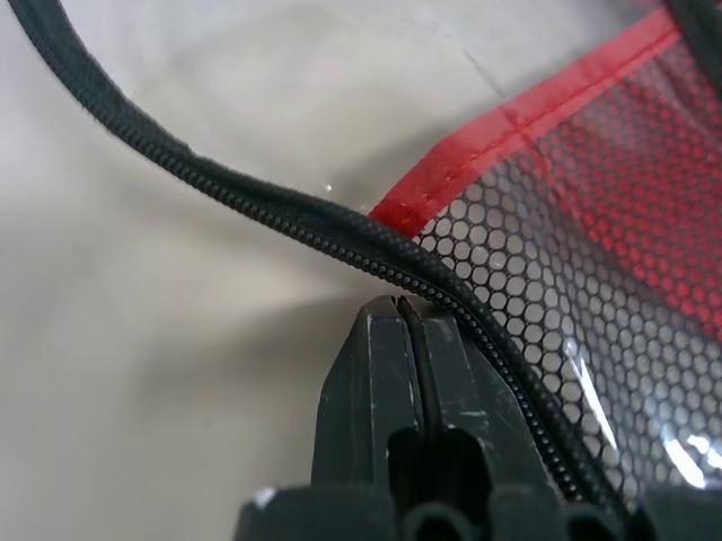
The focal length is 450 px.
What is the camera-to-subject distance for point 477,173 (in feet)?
0.331

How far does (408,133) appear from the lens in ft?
0.403

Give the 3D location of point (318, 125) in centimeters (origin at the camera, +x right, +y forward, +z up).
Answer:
(-1.2, 12.0, 4.0)

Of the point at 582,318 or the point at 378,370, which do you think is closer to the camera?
the point at 378,370

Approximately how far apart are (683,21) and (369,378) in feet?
0.483

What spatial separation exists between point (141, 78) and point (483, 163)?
0.088 metres

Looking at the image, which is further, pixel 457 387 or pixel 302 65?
pixel 302 65

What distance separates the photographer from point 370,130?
4.79 inches

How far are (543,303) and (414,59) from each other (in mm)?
81

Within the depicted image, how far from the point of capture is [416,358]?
7.1 centimetres

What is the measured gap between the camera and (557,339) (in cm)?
9.6

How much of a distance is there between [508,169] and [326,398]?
6.8 cm

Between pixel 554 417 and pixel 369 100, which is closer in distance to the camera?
pixel 554 417

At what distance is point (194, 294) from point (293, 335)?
0.023 metres

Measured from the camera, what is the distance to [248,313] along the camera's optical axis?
3.83 inches

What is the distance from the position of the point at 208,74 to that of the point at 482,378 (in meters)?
0.102

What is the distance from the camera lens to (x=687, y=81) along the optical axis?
0.421 ft

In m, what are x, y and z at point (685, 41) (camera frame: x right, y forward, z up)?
(0.096, 0.130, 0.069)

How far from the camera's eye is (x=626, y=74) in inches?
4.95

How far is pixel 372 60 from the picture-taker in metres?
0.129

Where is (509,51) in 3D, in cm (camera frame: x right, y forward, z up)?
(4.5, 13.5, 6.8)
